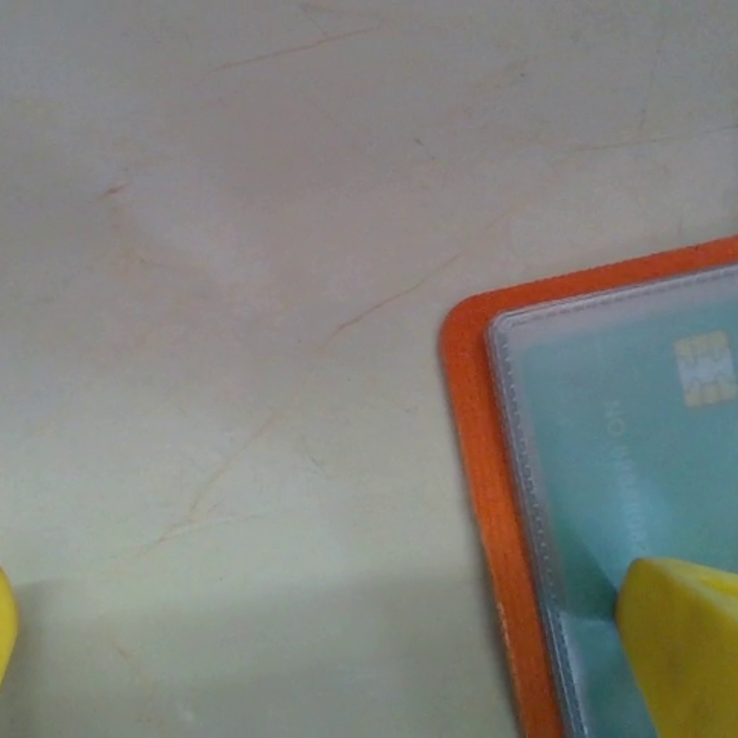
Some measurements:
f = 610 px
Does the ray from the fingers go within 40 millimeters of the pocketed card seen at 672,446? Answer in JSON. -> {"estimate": false}
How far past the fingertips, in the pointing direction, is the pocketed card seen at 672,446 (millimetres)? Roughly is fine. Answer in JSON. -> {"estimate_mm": 13}
